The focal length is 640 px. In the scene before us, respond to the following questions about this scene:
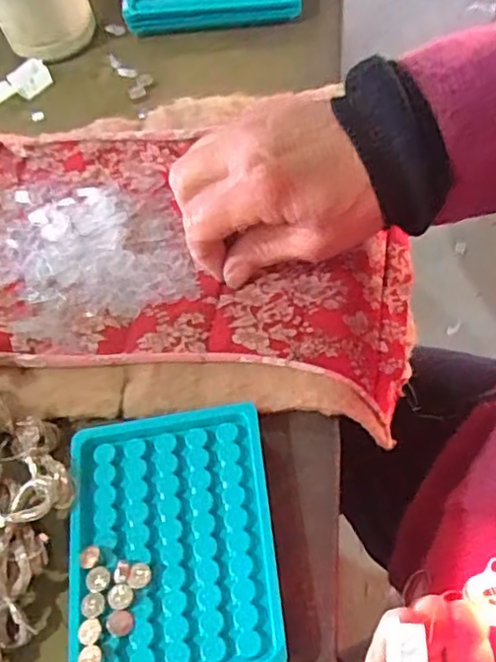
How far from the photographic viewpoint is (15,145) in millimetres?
468

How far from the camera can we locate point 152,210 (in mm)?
423

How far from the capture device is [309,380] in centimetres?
33.3

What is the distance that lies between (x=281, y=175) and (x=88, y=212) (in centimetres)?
15.7

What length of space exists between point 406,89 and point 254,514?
0.697ft

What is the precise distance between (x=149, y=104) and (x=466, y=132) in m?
0.256

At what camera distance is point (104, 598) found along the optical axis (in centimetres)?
27.8

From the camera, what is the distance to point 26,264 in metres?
0.413

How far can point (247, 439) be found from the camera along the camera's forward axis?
31.8 centimetres

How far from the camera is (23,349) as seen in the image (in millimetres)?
382

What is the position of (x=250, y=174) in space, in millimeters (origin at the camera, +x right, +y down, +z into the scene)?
(4, -69, 318)

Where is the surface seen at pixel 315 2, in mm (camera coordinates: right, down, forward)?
(55, -236, 523)

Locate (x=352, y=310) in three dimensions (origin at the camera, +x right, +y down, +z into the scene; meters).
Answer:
(0.062, -0.008, 0.367)

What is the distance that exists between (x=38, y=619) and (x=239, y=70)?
390 mm

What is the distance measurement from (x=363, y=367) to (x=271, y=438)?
0.066m

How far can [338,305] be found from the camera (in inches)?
14.39

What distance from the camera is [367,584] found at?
3.033 feet
